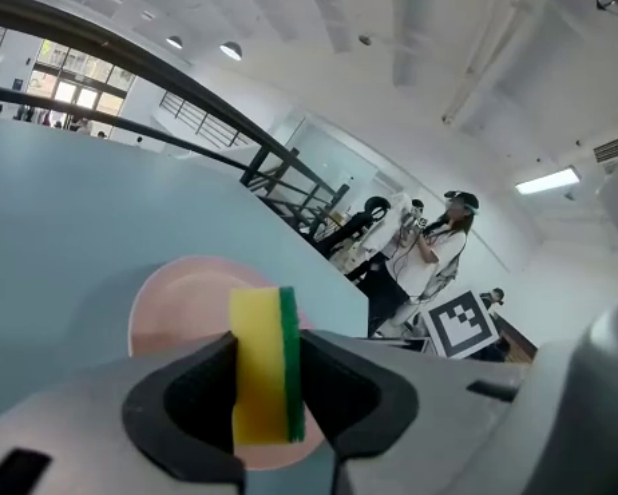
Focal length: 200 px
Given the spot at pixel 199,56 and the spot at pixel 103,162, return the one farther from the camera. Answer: spot at pixel 199,56
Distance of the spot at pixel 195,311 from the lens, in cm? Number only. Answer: 21.1
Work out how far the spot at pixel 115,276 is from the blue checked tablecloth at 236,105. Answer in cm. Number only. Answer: no blue checked tablecloth in this image
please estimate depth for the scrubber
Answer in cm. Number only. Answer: 9.6
